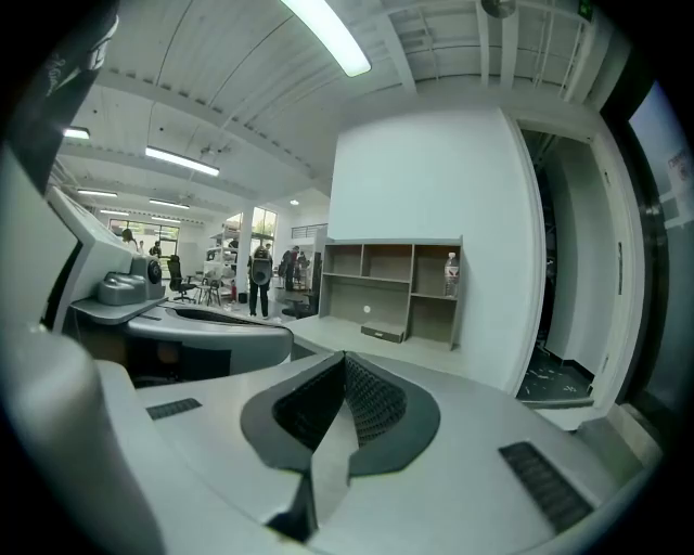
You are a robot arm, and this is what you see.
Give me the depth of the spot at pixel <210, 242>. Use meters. 4.380m.
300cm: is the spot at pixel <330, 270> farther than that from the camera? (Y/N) N.
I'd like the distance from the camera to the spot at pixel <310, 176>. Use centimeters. 267.6cm.
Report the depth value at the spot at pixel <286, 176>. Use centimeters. 277.7cm.
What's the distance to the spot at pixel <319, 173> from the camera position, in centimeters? 275.2cm.
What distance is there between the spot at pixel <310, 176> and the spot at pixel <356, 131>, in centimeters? 175.8cm.
